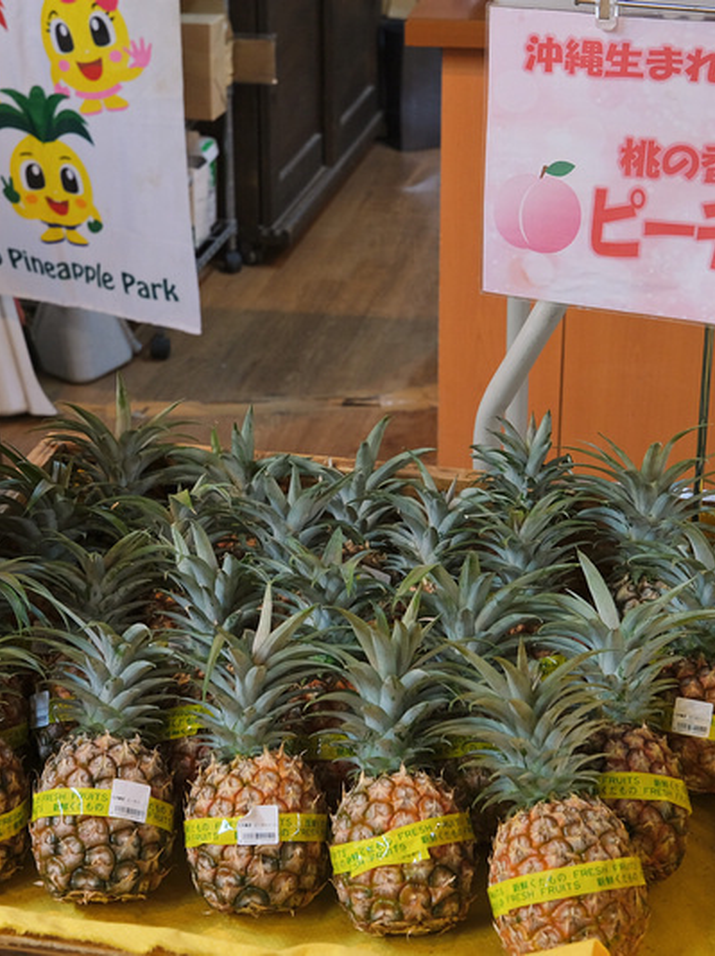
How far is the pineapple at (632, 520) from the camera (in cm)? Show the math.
Opposite edges: (618, 447), (618, 610)
Real size ≈ 19.1 cm
Size in pixels = 610 - 447 = 163 px
Focal length ≈ 1360 px
Distance = focal length · real size / size in pixels = 1360 · 19.1 / 163 = 159.4 cm
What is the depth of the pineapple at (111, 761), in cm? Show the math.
Opposite edges: (100, 622), (88, 903)
Real size ≈ 27.5 cm
Size in pixels = √((100 - 88)² + (903 - 622)²) = 281 px
Distance = focal length · real size / size in pixels = 1360 · 27.5 / 281 = 133.1 cm
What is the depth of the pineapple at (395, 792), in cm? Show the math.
Opposite edges: (412, 598), (421, 935)
Real size ≈ 31.5 cm
Size in pixels = √((421 - 412)² + (935 - 598)²) = 337 px
Distance = focal length · real size / size in pixels = 1360 · 31.5 / 337 = 127.1 cm
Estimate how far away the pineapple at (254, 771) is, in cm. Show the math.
Opposite edges: (269, 585), (267, 914)
Real size ≈ 31.3 cm
Size in pixels = √((269 - 267)² + (914 - 585)²) = 329 px
Distance = focal length · real size / size in pixels = 1360 · 31.3 / 329 = 129.4 cm
